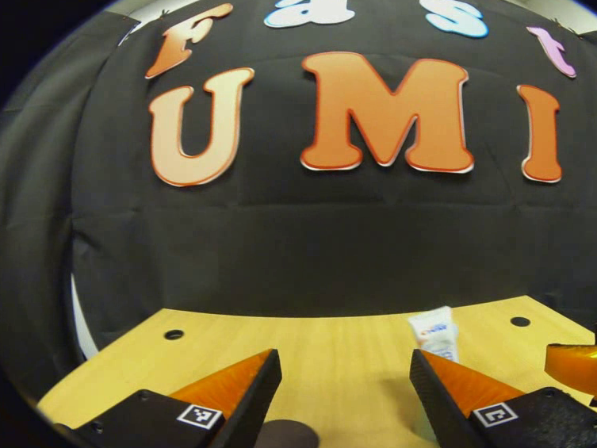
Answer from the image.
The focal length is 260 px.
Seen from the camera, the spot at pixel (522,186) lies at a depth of 45 cm.
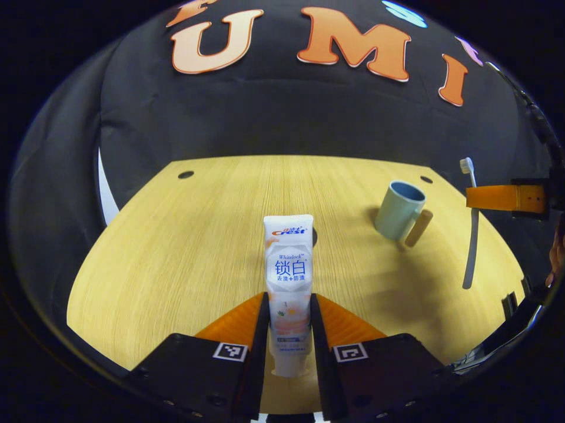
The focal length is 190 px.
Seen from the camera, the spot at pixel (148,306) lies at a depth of 21 cm.
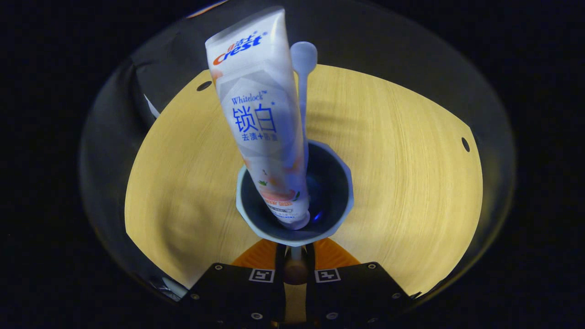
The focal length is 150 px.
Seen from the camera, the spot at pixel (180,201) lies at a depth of 19 cm.
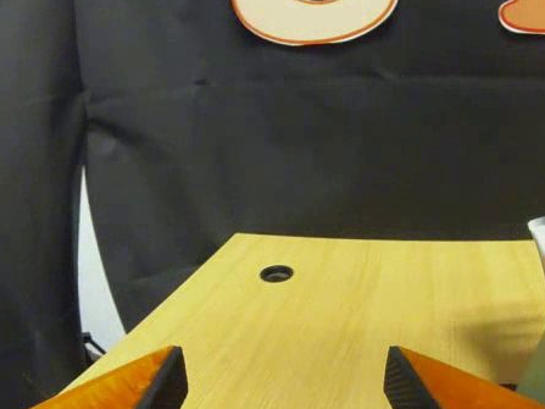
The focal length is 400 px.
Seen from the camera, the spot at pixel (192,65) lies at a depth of 64 cm.
